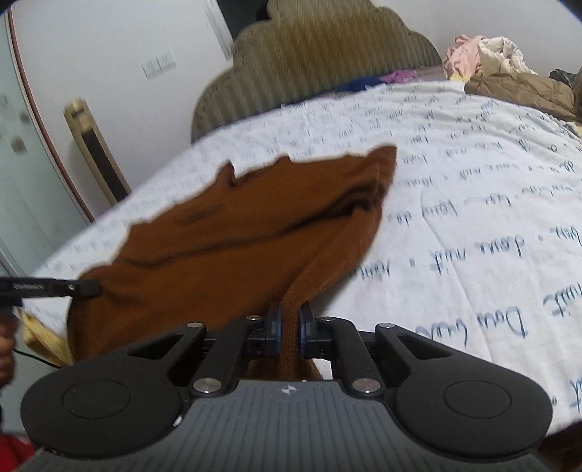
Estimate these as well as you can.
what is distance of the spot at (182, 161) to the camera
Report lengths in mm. The range from the camera to the spot at (182, 161) is 755 mm.
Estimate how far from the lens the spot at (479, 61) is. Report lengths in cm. From the viewpoint of this photo, the spot at (479, 61) is 70.1 cm away.
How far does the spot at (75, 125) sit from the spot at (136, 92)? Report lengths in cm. Measured in 3D, the distance from the spot at (136, 92) to the spot at (75, 125) is 40.2 cm.
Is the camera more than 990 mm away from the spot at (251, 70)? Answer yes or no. Yes.
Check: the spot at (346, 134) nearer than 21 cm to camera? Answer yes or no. No.
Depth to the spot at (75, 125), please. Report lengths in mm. The spot at (75, 125) has a depth from the camera of 882 mm.
